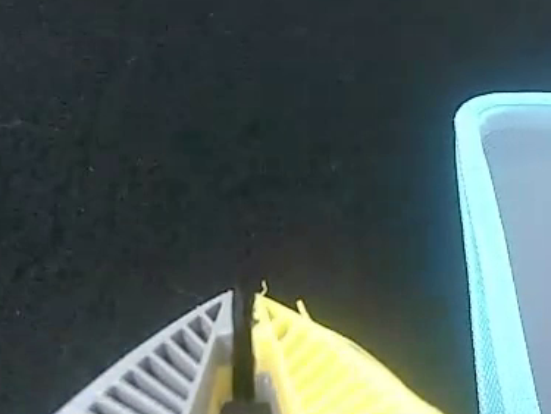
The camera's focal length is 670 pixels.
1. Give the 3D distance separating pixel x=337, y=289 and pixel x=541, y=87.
6.4 inches
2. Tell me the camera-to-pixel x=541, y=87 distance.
12.6 inches
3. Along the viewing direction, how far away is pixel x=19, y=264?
9.9 inches
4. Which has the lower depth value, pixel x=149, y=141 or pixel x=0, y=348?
Pixel x=0, y=348
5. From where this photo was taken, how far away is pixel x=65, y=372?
8.7 inches
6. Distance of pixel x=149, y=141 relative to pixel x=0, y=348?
4.3 inches
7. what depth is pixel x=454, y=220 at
10.3 inches
